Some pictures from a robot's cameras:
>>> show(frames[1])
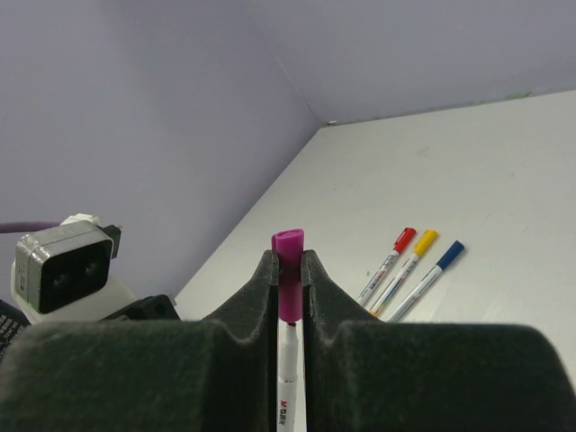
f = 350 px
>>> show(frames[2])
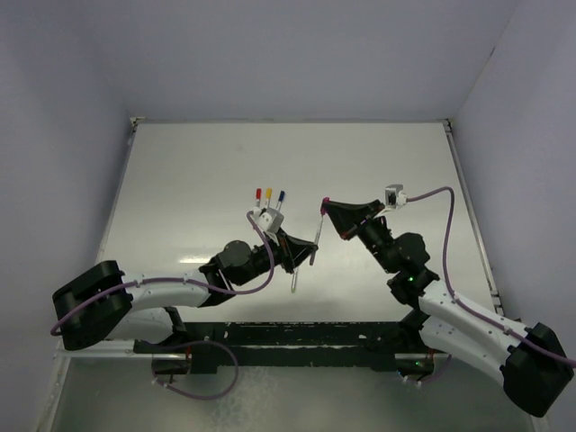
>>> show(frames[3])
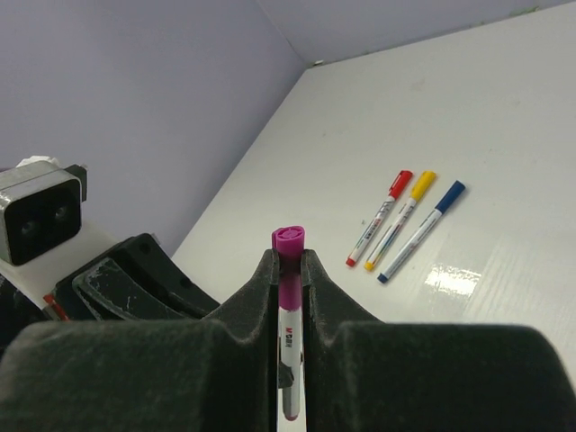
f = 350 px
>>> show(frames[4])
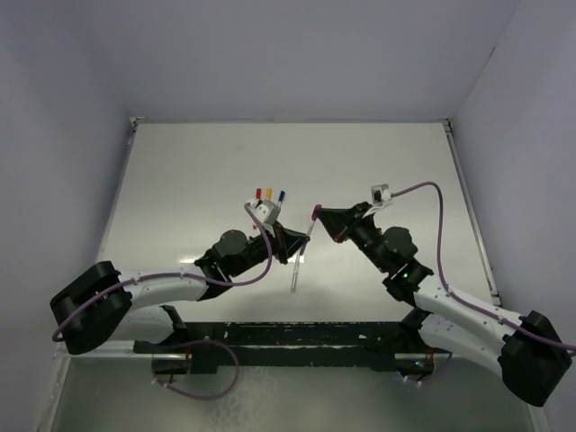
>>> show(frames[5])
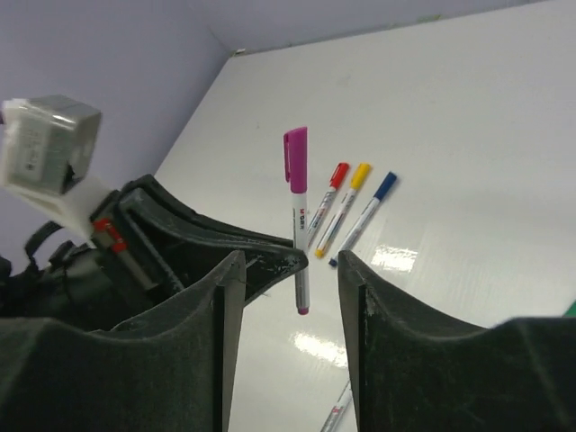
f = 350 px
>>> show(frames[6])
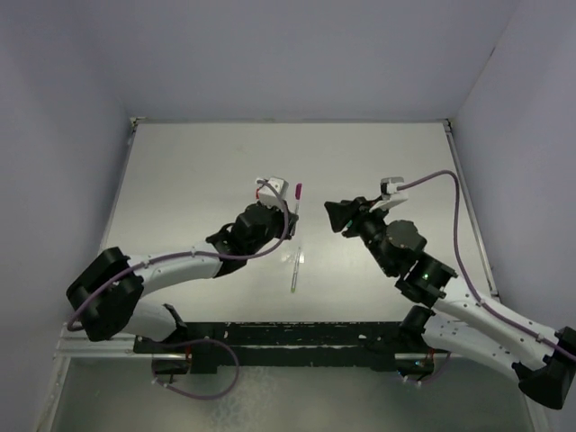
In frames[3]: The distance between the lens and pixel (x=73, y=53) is 0.612 metres.
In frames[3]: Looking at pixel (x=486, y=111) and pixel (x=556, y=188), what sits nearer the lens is pixel (x=556, y=188).
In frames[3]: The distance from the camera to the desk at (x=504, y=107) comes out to 0.414 metres.
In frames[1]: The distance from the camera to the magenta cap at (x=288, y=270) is 0.120 metres.
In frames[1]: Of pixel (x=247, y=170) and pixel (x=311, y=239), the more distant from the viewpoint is pixel (x=247, y=170).
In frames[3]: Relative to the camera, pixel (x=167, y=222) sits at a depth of 0.769 metres.
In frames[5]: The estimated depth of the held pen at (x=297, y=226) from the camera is 0.240 metres.
